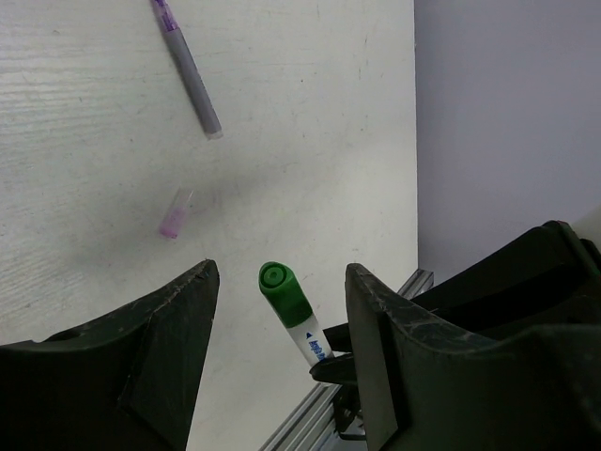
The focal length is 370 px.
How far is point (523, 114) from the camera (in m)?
0.583
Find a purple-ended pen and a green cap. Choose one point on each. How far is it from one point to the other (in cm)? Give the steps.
Purple-ended pen: pixel (174, 38), depth ≈ 25.2 cm
Green cap: pixel (278, 284), depth ≈ 12.3 cm
Offset across the image ≈ 16.9 cm
Depth offset = 25.2 - 12.3 = 12.9 cm
Straight-line distance = √(offset across the image² + depth offset²) = √(16.9² + 12.9²) = 21.3 cm
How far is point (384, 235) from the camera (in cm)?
58.5
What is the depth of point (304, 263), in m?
0.425
